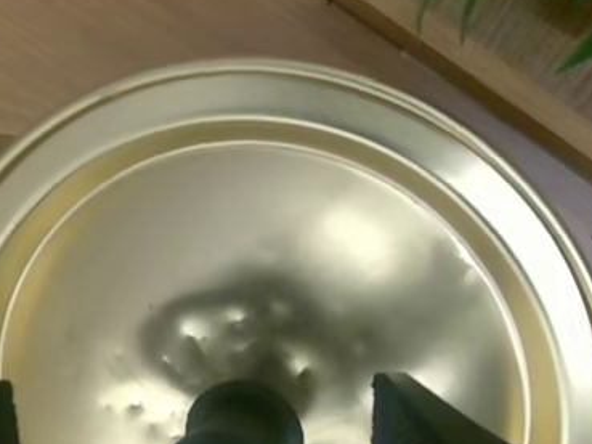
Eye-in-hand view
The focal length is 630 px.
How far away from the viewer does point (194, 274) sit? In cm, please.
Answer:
Around 14.4cm
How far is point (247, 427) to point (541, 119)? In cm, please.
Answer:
Around 11.8cm
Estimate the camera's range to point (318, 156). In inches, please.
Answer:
Around 5.5in
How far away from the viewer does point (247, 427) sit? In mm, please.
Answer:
Around 127mm
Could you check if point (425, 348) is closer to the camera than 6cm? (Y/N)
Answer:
N
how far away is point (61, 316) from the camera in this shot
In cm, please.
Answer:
Around 14.9cm
